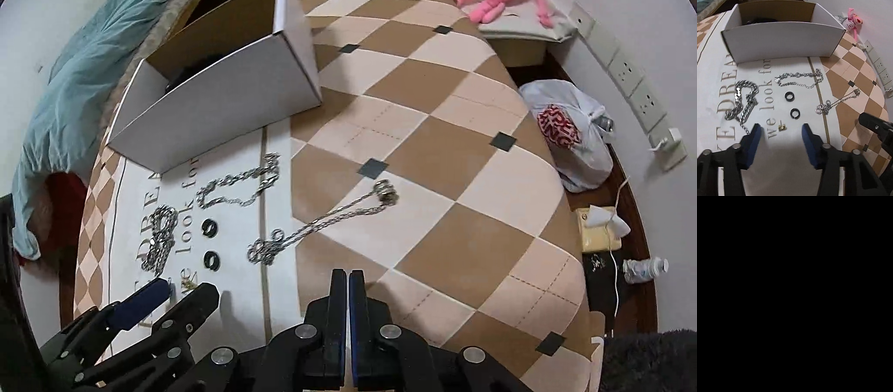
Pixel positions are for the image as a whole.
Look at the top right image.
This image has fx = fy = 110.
<question>Could you estimate how far the spot at x=752, y=168 is from the camera?</question>
<answer>4 inches</answer>
<question>Depth reading at the spot at x=789, y=187?</question>
<answer>4 inches</answer>
<question>Camera distance of the white open box at x=780, y=40?</question>
<answer>5 inches</answer>
<question>Is distance camera to the small gold earring at x=782, y=127 smaller than 2 inches? (yes/no)</question>
<answer>no</answer>
<question>Tell me how far into the scene the spot at x=781, y=111 sits, measured from the camera.</question>
<answer>5 inches</answer>
